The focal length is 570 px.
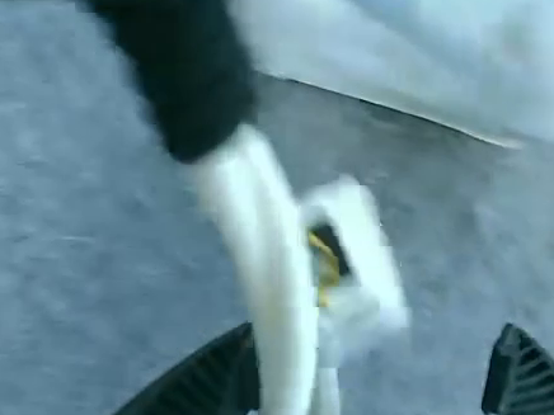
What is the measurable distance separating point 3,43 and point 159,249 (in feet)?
0.35

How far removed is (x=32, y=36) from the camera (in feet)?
0.80

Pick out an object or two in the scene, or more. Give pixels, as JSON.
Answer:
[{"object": "white cord", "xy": [278, 326]}, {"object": "small white plug", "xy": [344, 258]}]

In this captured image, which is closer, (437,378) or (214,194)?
(214,194)

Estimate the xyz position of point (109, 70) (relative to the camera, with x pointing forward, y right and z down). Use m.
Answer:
(0.245, -0.069, -0.057)

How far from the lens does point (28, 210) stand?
0.21 meters

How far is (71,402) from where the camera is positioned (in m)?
0.19

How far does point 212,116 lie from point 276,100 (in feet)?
0.53

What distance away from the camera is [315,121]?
0.820 ft

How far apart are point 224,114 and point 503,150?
0.20 m

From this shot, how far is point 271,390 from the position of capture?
10.0 cm

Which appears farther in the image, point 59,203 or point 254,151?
point 59,203

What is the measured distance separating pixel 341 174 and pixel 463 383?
9.7 centimetres

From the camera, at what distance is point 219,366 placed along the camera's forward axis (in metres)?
0.11

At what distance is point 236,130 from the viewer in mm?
96

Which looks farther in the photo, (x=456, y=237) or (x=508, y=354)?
(x=456, y=237)

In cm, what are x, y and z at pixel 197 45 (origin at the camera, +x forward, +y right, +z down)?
(8.7, -1.2, -2.4)

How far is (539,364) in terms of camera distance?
0.338ft
